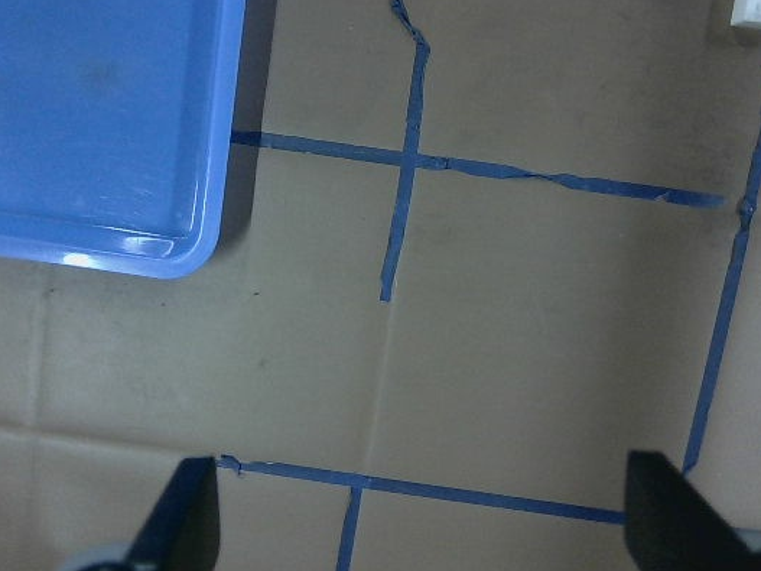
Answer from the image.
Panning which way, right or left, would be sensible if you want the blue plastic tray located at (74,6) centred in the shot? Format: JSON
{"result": "left"}
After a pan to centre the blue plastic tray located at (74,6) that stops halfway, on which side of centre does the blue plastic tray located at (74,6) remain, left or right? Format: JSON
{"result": "left"}
